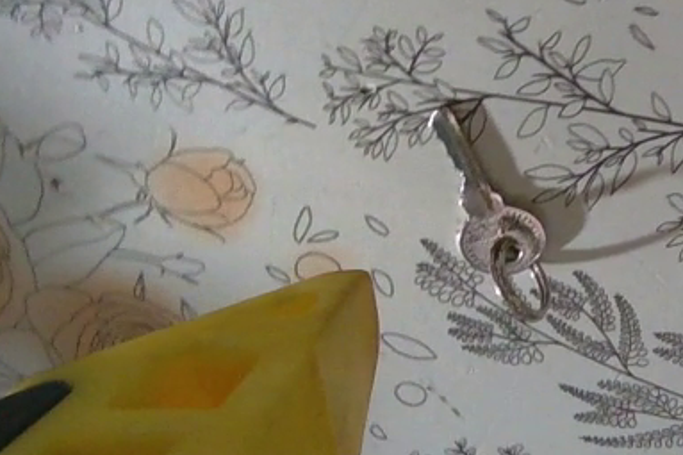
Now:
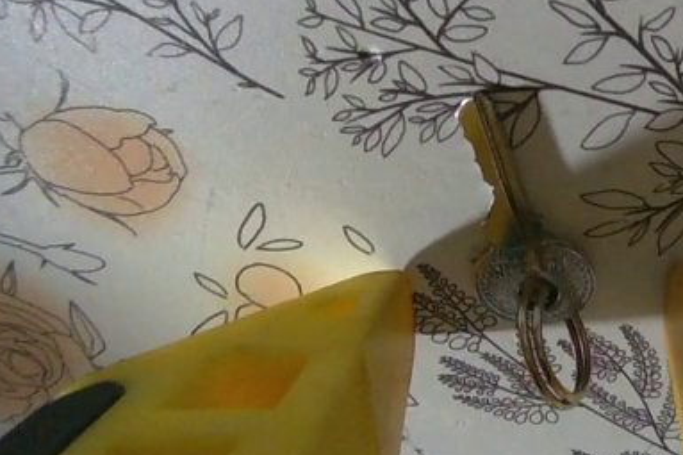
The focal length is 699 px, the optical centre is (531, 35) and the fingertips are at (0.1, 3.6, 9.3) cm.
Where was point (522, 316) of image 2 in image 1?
[494, 269]
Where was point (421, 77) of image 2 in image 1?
[403, 100]
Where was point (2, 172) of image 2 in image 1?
[135, 205]
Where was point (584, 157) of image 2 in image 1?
[521, 143]
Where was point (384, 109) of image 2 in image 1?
[382, 126]
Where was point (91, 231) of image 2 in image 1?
[194, 242]
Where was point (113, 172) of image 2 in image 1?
[207, 195]
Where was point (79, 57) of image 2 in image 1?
[182, 117]
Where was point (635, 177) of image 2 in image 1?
[559, 153]
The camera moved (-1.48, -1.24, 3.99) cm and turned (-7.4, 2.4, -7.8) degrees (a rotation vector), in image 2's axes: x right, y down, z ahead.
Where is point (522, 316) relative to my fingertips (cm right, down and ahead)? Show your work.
In image 1: (494, 269)
Lens distortion: small
Corrected for the turn = (494, 269) rotated by (7.4, -2.4, 7.8) degrees = (442, 164)
Shift in y = 164 - 316 = -152 px
Pixels from centre = 164 - 35 = 129 px
Depth = (focal length * move down - pixels from centre * move ahead) / shift = (699 * (-1.24) - 129 * 3.99) / (-152) = (-866.76 - 514.71) / (-152) = -1381.47 / (-152) = 9.1 cm
Right of the camera = (x - centre x) * depth / focal length = (522 - 531) * 9.1 / 699 = -0.1 cm
Down from the camera = (y - centre y) * depth / focal length = (316 - 35) * 9.1 / 699 = 3.7 cm
Offset = (right, down, depth) - fingertips = (-0.1, 3.7, 9.1) - (0.1, 3.6, 9.3) = (-0.2, 0.1, -0.2) cm
If I closed now, would that point be between the fingertips? yes
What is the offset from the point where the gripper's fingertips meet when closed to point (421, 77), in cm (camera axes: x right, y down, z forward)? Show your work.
In image 1: (403, 100)
Lens distortion: small
Corrected for the turn = (403, 100) rotated by (7.4, -2.4, 7.8) degrees = (371, -10)
Shift in y = -10 - 77 = -87 px
Pixels from centre = -10 - 35 = -45 px
Depth = (focal length * move down - pixels from centre * move ahead) / shift = (699 * (-1.24) - (-45) * 3.99) / (-87) = (-866.76 - (-179.55)) / (-87) = -687.21 / (-87) = 7.9 cm
Right of the camera = (x - centre x) * depth / focal length = (421 - 531) * 7.9 / 699 = -1.2 cm
Down from the camera = (y - centre y) * depth / focal length = (77 - 35) * 7.9 / 699 = 0.5 cm
Offset = (right, down, depth) - fingertips = (-1.2, 0.5, 7.9) - (0.1, 3.6, 9.3) = (-1.3, -3.1, -1.4) cm
If I closed now, would that point be between the fingertips? no
